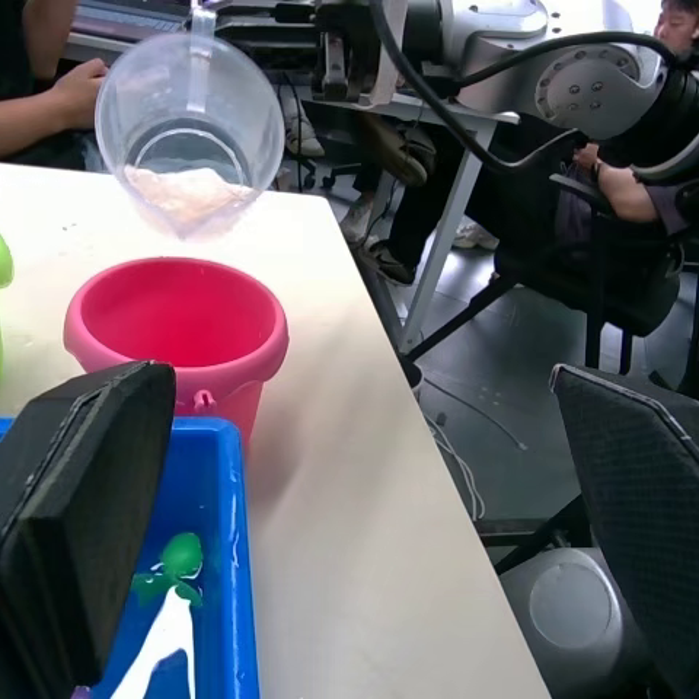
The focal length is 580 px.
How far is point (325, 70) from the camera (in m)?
0.300
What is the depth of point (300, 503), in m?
0.323
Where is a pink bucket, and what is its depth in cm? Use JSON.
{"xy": [198, 316], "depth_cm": 32.7}
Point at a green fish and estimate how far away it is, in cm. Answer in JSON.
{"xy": [182, 557], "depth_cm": 24.1}
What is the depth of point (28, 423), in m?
0.066
